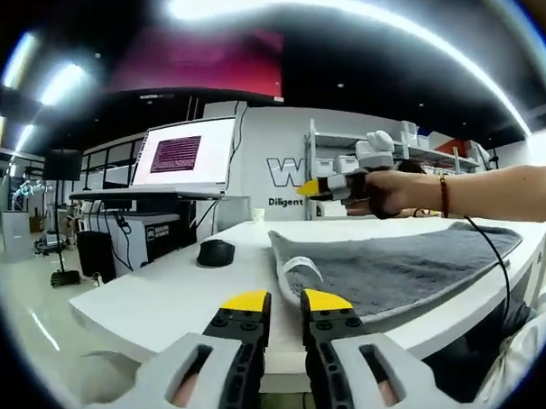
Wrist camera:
The grey towel near (396, 266) and the spot at pixel (278, 140) sit about 296 centimetres from each other.
The white table near (161, 293) and the spot at pixel (347, 130) sit about 344 centimetres from each other.
The spot at pixel (264, 57) and the spot at pixel (377, 187) sit about 56 centimetres from each other.
The spot at pixel (281, 152) and the spot at pixel (319, 198) sit about 271 centimetres from each other.
The grey towel near (396, 266) is at a depth of 21 centimetres.
The spot at pixel (377, 187) sits 28 centimetres from the camera.
